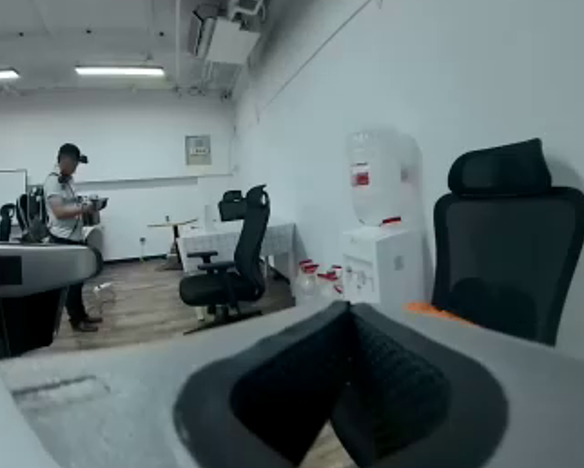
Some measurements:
[request] Is there a chair in view? (Y/N)
[reply] Y
